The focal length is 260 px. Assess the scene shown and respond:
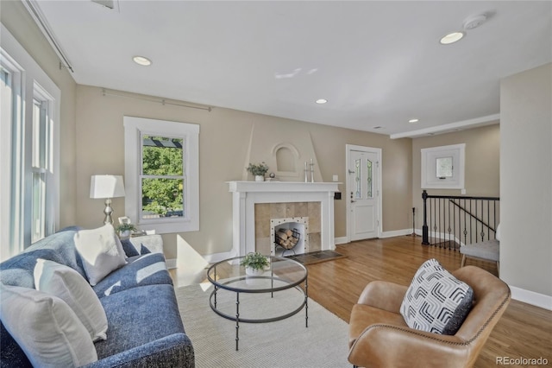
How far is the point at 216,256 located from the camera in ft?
13.4

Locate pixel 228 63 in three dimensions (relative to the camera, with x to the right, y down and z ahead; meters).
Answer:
(-0.49, -1.25, 2.66)

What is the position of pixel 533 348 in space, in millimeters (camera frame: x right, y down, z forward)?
(1964, 1254, 1956)

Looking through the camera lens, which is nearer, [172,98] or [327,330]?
[327,330]

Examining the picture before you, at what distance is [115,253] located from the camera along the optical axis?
7.54ft

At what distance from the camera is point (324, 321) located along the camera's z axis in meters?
2.28

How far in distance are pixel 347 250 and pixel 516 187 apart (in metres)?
2.72

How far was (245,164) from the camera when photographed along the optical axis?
4344mm

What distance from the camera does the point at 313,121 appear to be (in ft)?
16.6

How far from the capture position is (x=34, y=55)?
2016mm

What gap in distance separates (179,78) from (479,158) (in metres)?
5.82

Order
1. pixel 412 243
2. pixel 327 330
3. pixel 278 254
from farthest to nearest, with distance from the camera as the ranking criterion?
pixel 412 243 > pixel 278 254 > pixel 327 330

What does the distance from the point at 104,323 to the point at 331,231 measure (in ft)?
13.4

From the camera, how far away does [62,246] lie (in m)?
1.86

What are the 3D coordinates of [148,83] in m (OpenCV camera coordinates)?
(-1.59, -1.26, 3.21)

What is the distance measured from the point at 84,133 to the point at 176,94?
125 centimetres

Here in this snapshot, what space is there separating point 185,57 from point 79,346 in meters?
2.45

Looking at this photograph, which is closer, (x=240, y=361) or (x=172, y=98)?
(x=240, y=361)

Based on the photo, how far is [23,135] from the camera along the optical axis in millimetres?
1816

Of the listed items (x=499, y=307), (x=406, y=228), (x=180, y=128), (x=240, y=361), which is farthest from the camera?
(x=406, y=228)

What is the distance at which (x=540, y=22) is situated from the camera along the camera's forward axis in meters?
1.98

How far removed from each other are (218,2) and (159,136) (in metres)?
2.45

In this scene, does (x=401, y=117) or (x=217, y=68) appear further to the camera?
(x=401, y=117)
